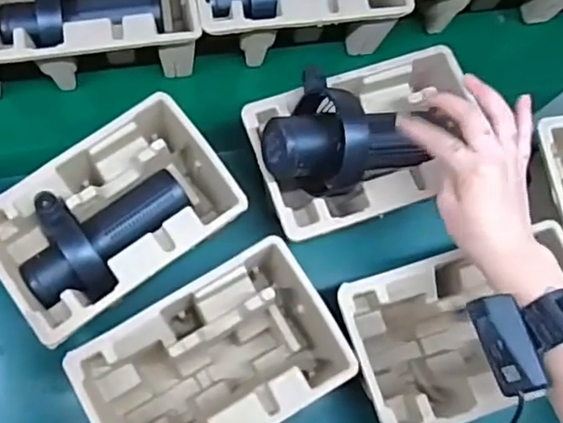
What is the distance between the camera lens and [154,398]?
59.2 centimetres

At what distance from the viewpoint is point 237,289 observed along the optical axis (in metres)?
0.559

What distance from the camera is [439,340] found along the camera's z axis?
0.664 meters

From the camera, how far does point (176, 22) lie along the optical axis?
2.296ft

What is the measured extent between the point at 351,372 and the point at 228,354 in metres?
0.146

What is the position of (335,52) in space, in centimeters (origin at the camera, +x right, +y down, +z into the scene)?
(6.4, -19.3, 73.5)

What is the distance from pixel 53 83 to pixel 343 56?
1.145 feet

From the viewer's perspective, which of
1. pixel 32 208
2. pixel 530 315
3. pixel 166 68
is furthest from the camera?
pixel 166 68

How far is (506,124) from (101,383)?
0.422 m

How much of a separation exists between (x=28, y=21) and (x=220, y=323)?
0.372 m

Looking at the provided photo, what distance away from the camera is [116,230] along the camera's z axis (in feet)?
1.837

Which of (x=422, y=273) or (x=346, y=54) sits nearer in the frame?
(x=422, y=273)

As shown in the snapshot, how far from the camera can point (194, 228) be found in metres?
0.542

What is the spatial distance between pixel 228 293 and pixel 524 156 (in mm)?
283

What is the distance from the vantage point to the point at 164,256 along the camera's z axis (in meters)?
0.532

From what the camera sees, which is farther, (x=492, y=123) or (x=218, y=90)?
(x=218, y=90)

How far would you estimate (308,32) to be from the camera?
724mm

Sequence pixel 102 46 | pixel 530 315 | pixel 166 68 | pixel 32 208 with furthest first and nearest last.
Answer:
pixel 166 68, pixel 102 46, pixel 32 208, pixel 530 315

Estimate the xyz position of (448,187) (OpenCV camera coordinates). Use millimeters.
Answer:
(134, -20, 497)

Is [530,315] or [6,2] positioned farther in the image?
[6,2]

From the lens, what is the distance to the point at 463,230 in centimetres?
49.7

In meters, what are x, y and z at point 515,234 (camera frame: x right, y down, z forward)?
(0.184, 0.018, 0.491)

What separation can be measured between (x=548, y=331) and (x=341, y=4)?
0.373m
